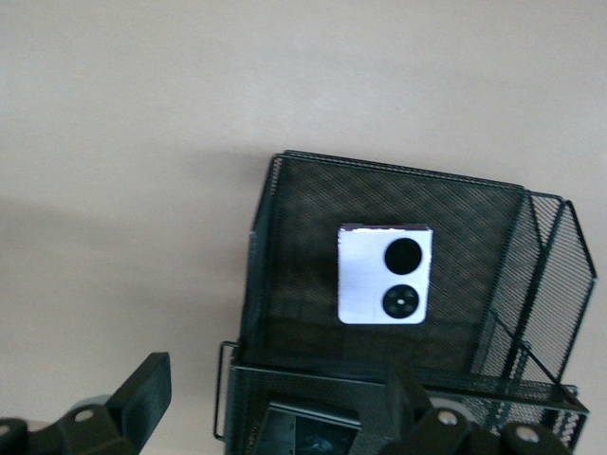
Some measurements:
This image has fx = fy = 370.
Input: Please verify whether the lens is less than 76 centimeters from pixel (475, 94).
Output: Yes
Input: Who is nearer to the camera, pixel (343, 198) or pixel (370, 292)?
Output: Pixel (370, 292)
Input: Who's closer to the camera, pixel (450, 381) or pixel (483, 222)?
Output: Pixel (450, 381)
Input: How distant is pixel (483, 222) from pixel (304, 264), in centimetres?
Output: 18.7 centimeters
